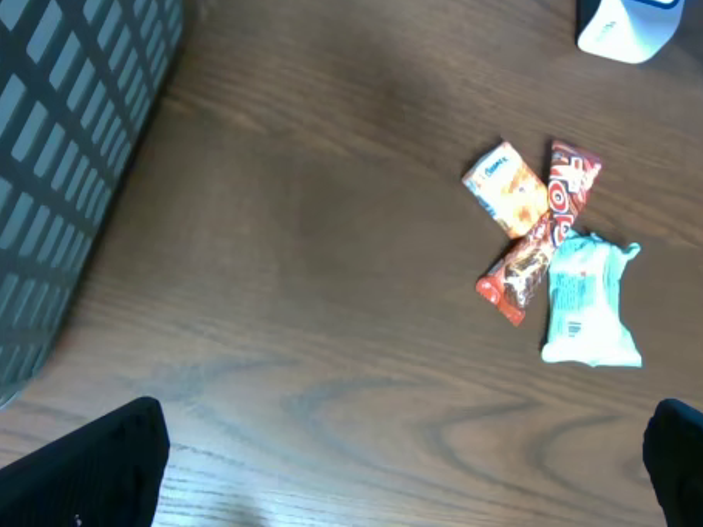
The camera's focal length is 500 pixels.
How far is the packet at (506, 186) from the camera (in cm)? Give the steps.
Physical size ≈ 7.7 cm
Edges: (481, 158), (536, 220)
Size in pixels = √((536 − 481)² + (220 − 158)²) = 83 px
Distance = focal length × physical size ÷ size in pixels = 500 × 7.7 ÷ 83 = 46.4 cm
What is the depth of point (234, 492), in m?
0.375
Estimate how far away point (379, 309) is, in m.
0.428
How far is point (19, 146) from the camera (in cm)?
20.7
